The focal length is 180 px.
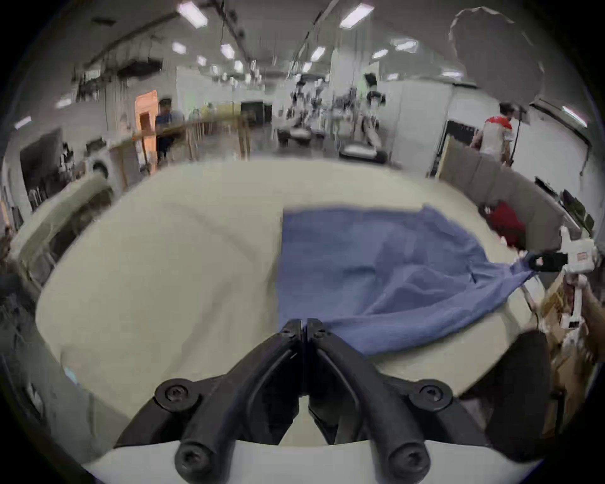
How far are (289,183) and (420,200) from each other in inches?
21.67

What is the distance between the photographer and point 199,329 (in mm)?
205

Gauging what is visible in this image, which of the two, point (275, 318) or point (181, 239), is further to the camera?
point (181, 239)

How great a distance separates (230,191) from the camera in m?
0.54

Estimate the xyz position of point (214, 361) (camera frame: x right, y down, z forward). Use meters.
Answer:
(-0.110, 0.149, 0.176)

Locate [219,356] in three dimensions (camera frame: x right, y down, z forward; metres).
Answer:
(-0.106, 0.144, 0.181)

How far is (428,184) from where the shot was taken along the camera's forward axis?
878 mm

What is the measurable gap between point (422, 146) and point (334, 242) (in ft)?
10.06

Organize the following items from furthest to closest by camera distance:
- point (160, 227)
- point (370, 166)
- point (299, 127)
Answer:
1. point (299, 127)
2. point (370, 166)
3. point (160, 227)

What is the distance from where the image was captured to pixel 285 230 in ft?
1.25

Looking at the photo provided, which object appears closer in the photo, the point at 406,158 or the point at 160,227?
the point at 160,227

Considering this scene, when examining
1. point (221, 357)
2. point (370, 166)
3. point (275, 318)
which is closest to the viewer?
point (221, 357)

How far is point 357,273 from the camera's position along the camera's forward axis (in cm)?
28.7

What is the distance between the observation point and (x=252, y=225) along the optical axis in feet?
1.31

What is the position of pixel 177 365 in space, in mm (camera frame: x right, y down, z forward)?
(-162, 159, 158)

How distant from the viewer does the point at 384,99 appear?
1.78 m

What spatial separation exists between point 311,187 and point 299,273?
1.295ft

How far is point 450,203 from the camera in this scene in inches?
27.28

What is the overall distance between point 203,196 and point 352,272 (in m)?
0.49

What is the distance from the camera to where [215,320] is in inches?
8.63

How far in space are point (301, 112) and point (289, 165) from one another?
3165 millimetres

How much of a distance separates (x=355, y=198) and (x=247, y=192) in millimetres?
349

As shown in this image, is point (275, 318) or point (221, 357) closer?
point (221, 357)
